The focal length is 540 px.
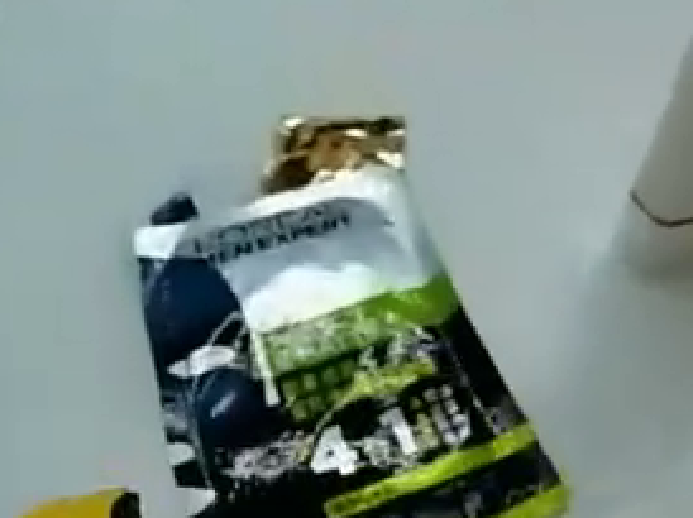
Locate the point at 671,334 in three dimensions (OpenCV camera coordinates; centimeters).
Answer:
(12.4, 2.9, 17.7)

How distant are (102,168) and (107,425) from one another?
0.470 feet

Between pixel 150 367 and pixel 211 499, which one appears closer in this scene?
pixel 211 499

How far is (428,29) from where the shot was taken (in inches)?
12.68

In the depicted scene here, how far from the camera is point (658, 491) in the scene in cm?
14.3

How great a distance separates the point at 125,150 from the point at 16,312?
4.11 inches

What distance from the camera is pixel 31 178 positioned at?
26.5 cm

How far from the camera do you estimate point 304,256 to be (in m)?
0.211

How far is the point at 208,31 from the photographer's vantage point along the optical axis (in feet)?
1.125

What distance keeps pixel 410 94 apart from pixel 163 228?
0.146 m

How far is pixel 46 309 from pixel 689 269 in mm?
279

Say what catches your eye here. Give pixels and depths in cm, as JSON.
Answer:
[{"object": "white table", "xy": [24, 150], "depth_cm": 28.2}, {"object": "flat sachet", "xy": [327, 377], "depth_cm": 17.9}]

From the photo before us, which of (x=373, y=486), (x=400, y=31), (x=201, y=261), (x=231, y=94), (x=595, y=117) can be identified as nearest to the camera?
(x=373, y=486)

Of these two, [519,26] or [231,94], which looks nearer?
[231,94]

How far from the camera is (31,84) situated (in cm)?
33.3

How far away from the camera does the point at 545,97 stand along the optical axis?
0.272 metres

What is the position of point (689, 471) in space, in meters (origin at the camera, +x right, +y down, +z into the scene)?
(0.114, 0.073, 0.144)

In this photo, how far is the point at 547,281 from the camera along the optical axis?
19.8 centimetres
